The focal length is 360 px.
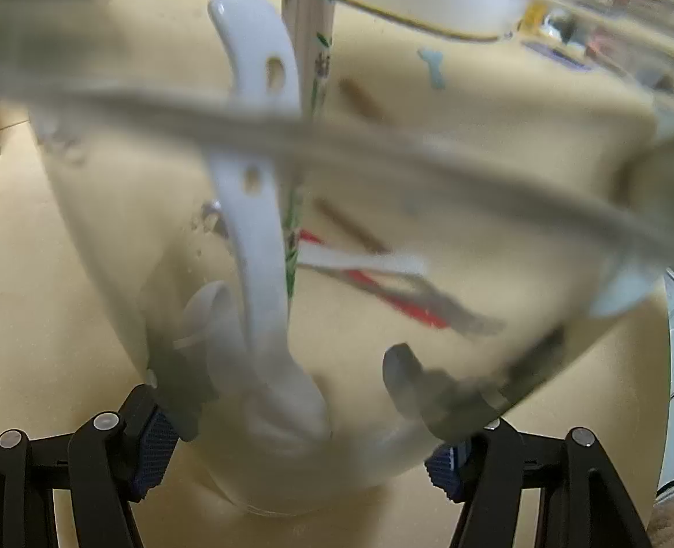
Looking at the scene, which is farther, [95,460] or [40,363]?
[40,363]

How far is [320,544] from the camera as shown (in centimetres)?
11.4

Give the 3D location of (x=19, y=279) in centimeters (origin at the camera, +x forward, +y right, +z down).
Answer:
(15.8, -19.8, 0.7)

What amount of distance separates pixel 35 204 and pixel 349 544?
314 millimetres

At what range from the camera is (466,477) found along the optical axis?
0.070 meters

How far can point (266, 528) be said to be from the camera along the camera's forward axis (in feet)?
0.375

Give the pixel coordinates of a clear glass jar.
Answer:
(419, 190)

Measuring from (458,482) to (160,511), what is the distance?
114mm

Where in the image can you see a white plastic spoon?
(254, 213)

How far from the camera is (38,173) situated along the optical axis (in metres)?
0.235

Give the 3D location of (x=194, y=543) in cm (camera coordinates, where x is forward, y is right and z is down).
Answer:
(10.2, -5.1, 10.7)

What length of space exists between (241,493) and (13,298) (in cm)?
17.6

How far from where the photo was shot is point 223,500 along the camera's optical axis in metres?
0.118

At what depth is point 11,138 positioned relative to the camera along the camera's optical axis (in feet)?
0.884

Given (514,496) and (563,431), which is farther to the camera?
(563,431)

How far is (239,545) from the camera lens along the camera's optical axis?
4.18 inches

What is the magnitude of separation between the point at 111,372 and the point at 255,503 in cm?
9.2

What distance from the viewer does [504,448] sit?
7.2cm
